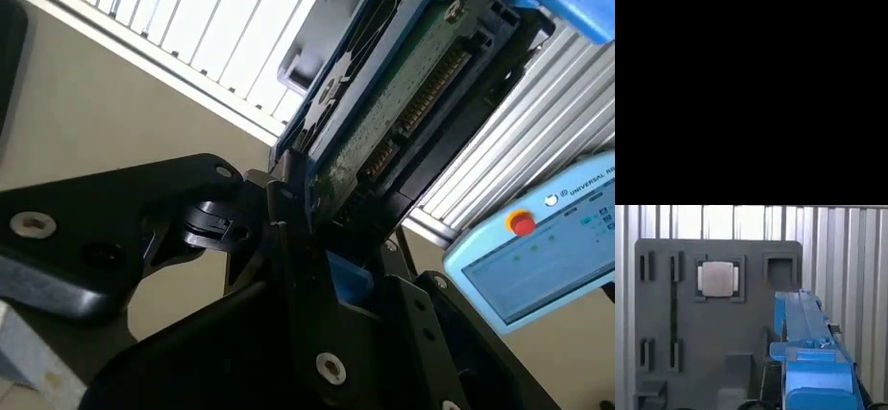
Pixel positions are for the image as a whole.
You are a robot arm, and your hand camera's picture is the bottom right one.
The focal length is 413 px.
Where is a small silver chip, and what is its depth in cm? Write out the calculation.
Location: (718, 278)
Opposite edges: (697, 279), (739, 279)
Span in the image = 739 − 697 = 42 px
True span ≈ 5.0 cm
Distance = focal length × true span / span in the image = 413 × 5.0 / 42 = 49.2 cm
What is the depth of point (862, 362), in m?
0.525
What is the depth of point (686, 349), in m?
0.509
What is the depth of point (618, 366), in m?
0.512
